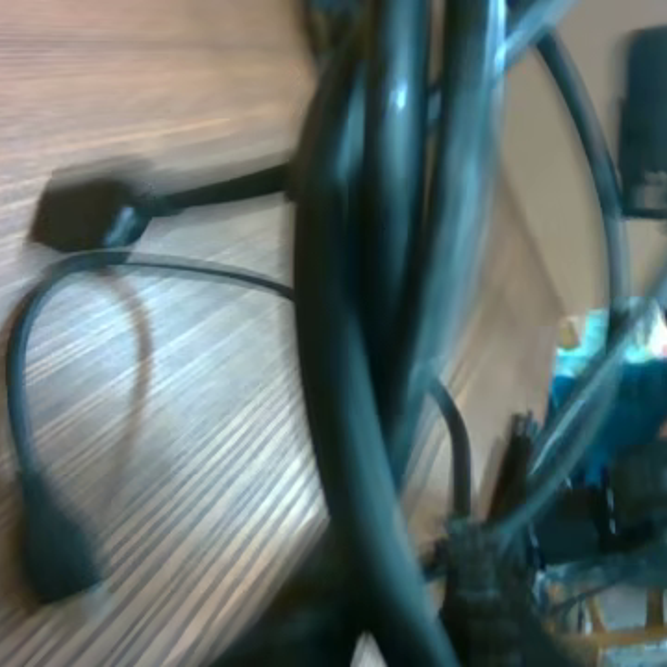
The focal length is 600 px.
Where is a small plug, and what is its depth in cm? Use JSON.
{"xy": [60, 566], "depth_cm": 19.8}
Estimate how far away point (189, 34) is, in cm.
34.3
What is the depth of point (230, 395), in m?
0.29
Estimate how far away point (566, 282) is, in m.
0.96
